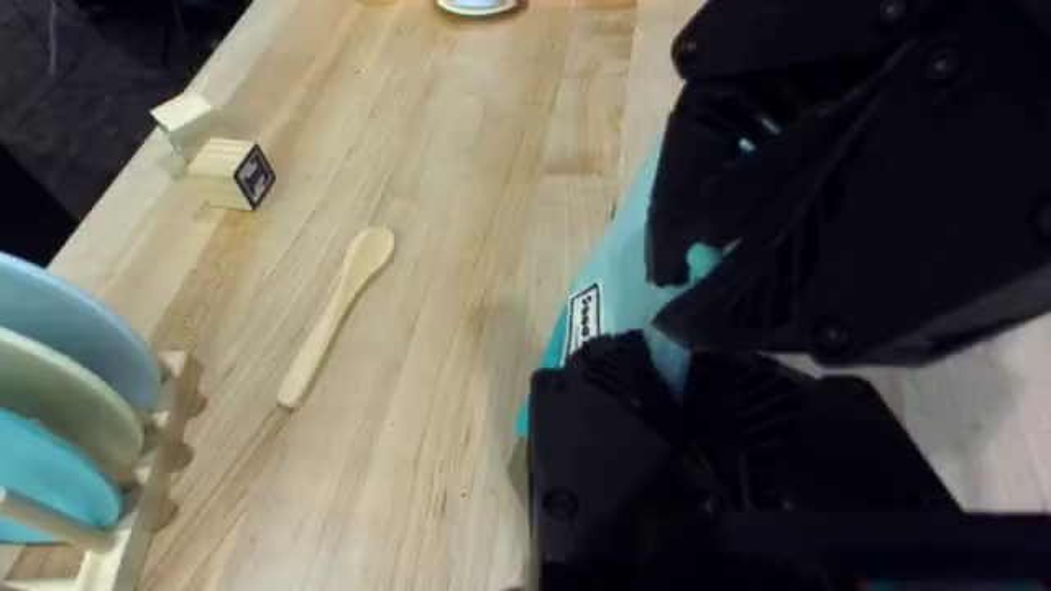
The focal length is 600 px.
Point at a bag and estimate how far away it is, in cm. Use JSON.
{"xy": [616, 261], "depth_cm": 19.1}
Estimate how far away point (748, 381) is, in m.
0.13
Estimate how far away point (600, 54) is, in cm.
42.3
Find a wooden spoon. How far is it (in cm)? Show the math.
Location: (337, 312)
Endpoints: (277, 402), (386, 227)
Size in pixels = sqrt((386 - 277)^2 + (402 - 227)^2) = 206 px
True size ≈ 11.2 cm
Distance = focal length * true size / size in pixels = 600 * 11.2 / 206 = 32.6 cm
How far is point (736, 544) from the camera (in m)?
0.08
